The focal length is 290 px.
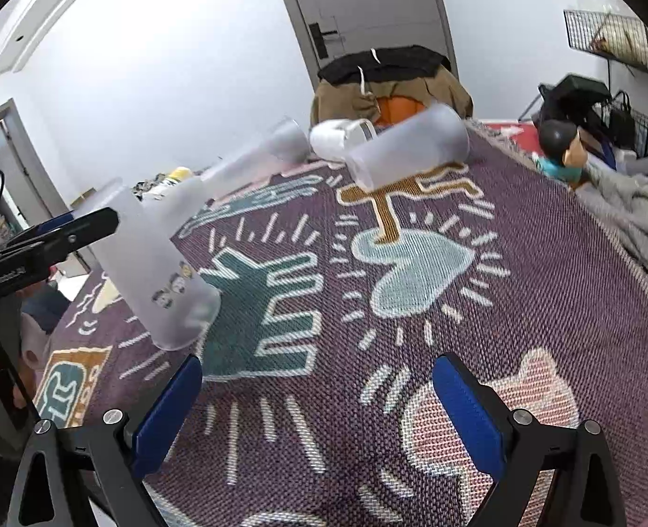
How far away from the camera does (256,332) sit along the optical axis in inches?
9.08

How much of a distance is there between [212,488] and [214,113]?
1.96 m

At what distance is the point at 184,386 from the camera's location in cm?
9.0

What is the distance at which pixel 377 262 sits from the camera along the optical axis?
0.841 ft

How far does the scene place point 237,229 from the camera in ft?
1.22

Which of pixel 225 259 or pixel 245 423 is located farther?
pixel 225 259

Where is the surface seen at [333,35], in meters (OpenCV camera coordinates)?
(0.063, -1.295, 1.270)

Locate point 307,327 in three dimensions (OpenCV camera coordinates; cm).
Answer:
(-1.3, 5.0, 22.2)

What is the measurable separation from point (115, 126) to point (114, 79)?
38.4 cm

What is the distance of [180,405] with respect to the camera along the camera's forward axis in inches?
3.35

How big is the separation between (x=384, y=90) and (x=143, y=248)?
1029 mm

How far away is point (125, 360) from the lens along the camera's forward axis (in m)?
0.24

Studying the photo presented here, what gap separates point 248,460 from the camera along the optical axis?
15.1cm

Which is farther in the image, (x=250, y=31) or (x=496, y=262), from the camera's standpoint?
(x=250, y=31)

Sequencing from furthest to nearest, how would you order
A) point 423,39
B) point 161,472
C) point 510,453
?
point 423,39, point 161,472, point 510,453

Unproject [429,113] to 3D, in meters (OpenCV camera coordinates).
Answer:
(0.137, -0.195, 0.322)

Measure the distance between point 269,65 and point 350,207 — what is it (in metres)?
1.58

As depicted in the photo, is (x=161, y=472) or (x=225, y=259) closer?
(x=161, y=472)

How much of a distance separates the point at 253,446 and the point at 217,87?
1913 mm

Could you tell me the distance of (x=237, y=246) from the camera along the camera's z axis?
1.115ft

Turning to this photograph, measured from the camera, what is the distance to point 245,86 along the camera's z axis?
149.4 cm

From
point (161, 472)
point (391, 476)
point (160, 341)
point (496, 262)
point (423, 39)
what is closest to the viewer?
point (391, 476)

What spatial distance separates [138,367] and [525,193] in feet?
1.49
